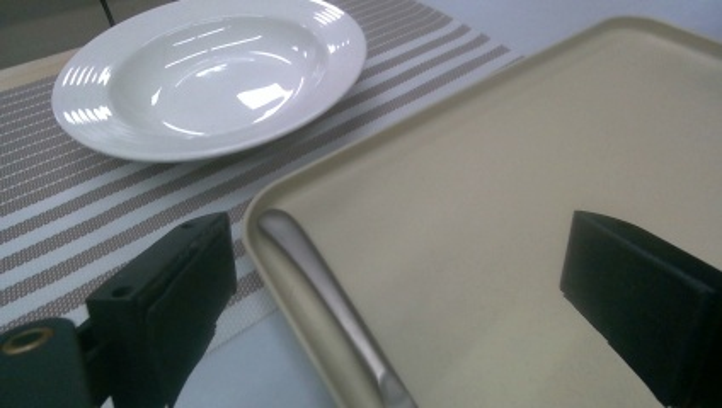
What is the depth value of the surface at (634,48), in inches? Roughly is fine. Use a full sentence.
The distance from the camera to the surface at (634,48) is 12 inches.
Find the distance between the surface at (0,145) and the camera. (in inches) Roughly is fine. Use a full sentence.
From the viewpoint of this photo, the surface at (0,145) is 10 inches away.
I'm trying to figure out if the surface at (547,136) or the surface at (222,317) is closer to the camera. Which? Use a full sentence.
When the surface at (547,136) and the surface at (222,317) are compared by distance to the camera, the closer is the surface at (222,317).
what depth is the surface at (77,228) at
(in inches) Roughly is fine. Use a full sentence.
In camera coordinates, the surface at (77,228) has a depth of 8 inches.
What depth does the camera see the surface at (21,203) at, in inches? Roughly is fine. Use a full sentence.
The surface at (21,203) sits 9 inches from the camera.
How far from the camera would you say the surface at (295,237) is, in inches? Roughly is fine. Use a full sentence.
Along the camera's viewing axis, the surface at (295,237) is 8 inches out.
